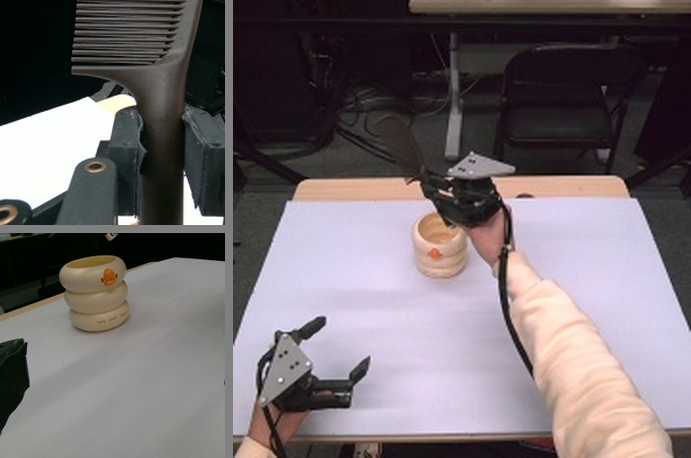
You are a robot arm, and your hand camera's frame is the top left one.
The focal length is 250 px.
Relative to the camera, point 221,105 sits at a depth of one hundred sixty centimetres.
Point 20,127 lies at roughly forty-four centimetres from the camera.
Measured from the camera, point 155,49 is eight centimetres away.
Depth comparison of the dark brown comb @ 149,61 and point 201,105: the farther is point 201,105.
Seen from the camera, point 163,9 lies at a depth of eight centimetres.
From the viewpoint of this photo, point 183,21 is eight centimetres away.
Measured from the camera, point 126,73 is eight centimetres away.
